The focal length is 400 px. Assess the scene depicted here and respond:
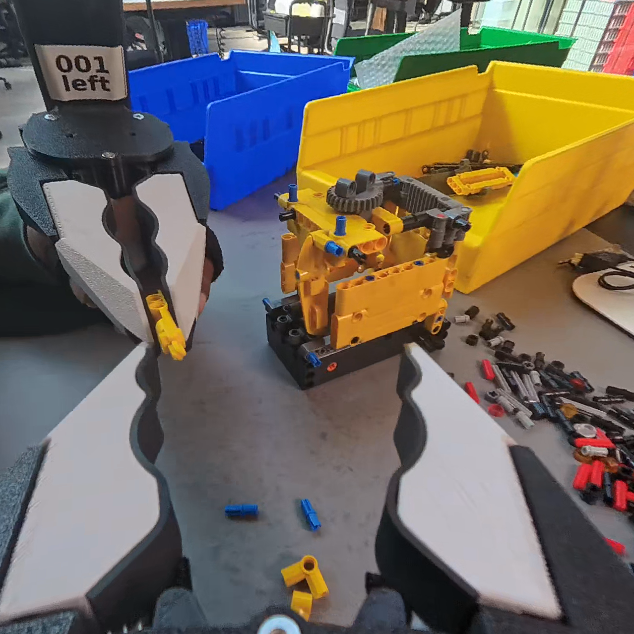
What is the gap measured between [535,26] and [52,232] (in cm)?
633.8

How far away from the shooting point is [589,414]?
23.7 centimetres

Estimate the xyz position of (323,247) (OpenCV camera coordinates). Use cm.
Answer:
(0.2, -3.0, 19.7)

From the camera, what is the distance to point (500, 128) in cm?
54.6

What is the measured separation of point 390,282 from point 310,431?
0.093m

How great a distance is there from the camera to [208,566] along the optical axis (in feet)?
0.525

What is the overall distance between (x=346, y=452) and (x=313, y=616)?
0.083m

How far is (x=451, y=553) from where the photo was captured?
6.3cm

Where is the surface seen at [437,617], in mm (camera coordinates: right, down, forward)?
(20, 51, 62)

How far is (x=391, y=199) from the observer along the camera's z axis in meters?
0.270

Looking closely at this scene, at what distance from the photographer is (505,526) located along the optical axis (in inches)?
2.69

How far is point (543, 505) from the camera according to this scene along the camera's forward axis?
7.3cm

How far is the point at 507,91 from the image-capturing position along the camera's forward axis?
1.749 ft

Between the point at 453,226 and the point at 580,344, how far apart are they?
14.6 centimetres

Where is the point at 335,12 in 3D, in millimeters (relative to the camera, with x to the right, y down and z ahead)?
(106, -2149, 3345)

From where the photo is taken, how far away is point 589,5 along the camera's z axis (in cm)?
463.9
